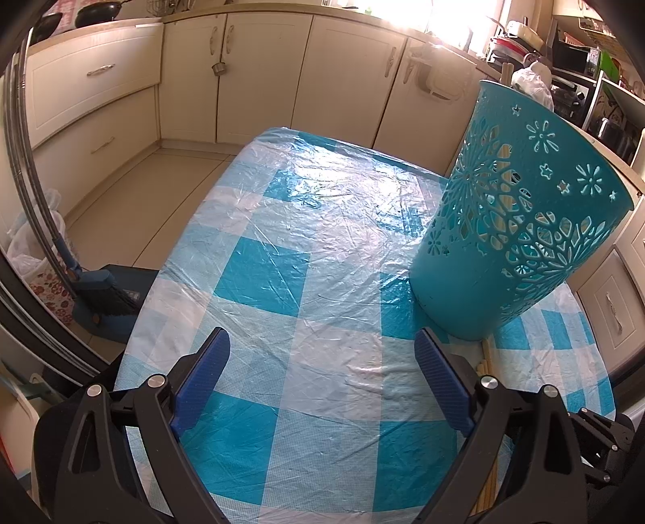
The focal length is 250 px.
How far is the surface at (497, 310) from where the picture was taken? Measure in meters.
~0.128 m
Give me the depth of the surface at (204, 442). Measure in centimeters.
~8.7 cm
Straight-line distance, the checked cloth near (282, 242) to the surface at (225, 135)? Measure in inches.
~43.7 in
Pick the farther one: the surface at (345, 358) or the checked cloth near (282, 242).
the checked cloth near (282, 242)
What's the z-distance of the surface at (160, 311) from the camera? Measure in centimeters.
~12.7 cm
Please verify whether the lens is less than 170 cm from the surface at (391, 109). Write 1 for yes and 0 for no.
1
